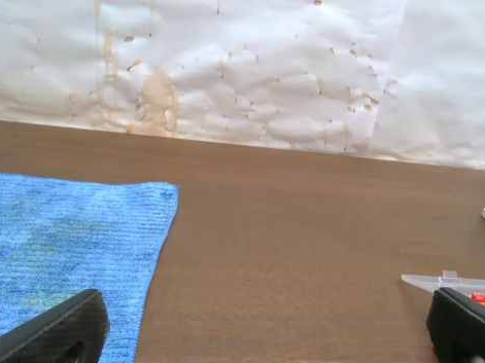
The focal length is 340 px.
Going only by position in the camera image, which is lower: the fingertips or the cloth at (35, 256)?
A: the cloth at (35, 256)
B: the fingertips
B: the fingertips
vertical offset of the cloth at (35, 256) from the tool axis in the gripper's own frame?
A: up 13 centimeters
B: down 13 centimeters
B: down 13 centimeters
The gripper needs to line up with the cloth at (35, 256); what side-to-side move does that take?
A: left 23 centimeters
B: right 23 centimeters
A: left 23 centimeters
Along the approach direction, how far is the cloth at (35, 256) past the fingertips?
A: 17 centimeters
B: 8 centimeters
A: 17 centimeters
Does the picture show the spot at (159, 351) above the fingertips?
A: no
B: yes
A: no
